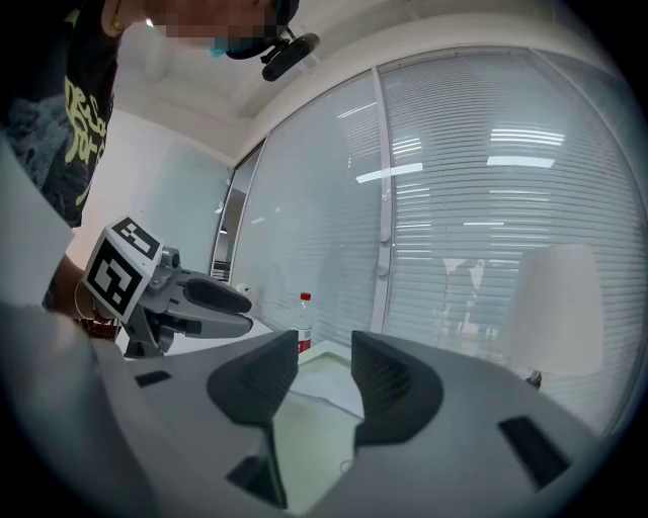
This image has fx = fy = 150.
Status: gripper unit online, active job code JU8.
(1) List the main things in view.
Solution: A person in a dark printed shirt, a hand-held gripper with black-and-white markers, a bottle with a red cap, a white lamp, glass panels with blinds, and the camera's own gripper jaws.
(2) how much deeper in the frame is the spot at pixel [362, 152] than the spot at pixel [436, 364]
Measure in mm. Just the number.
Solution: 486
(3) The spot at pixel [302, 127] is how far from the camera, in mm? Just the number.
Solution: 868
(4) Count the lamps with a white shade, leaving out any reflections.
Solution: One lamp
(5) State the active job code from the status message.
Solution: The active job code is JU8.
(6) Is the point at [326, 391] nearer the camera than the spot at pixel [302, 232], or is it the reverse?
Solution: point at [326, 391]
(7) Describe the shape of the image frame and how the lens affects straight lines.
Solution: The image has dark rounded corners, and the wide-angle lens makes straight lines look curved.
